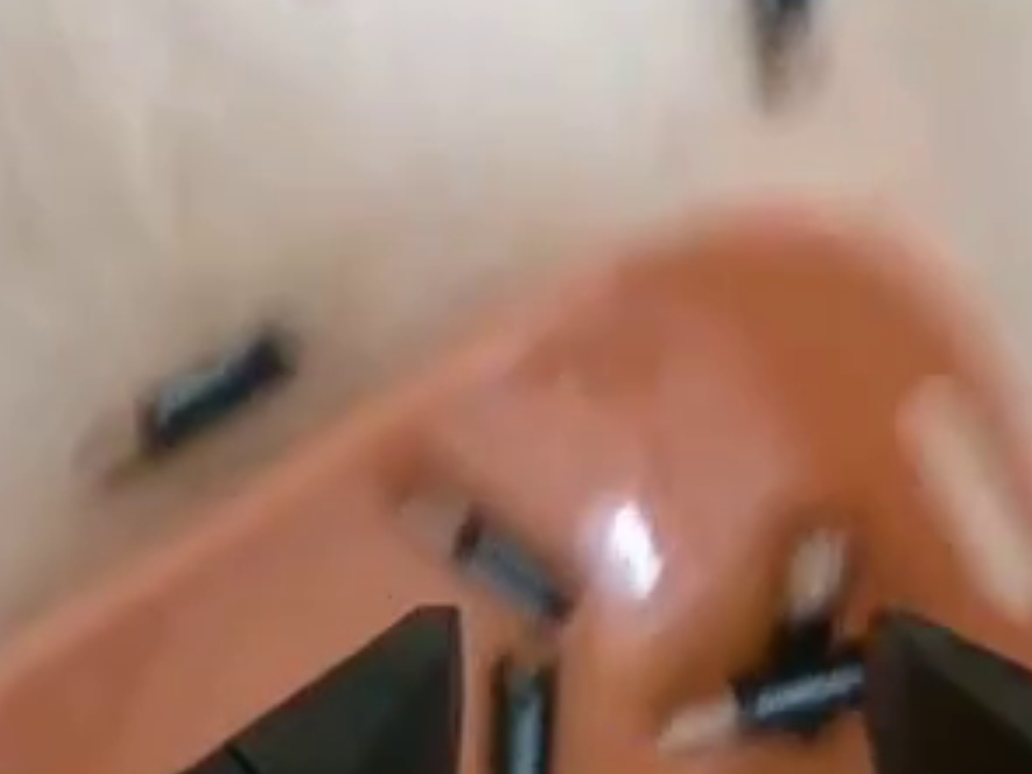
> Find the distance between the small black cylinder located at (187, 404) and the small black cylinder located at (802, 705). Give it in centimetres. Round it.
14
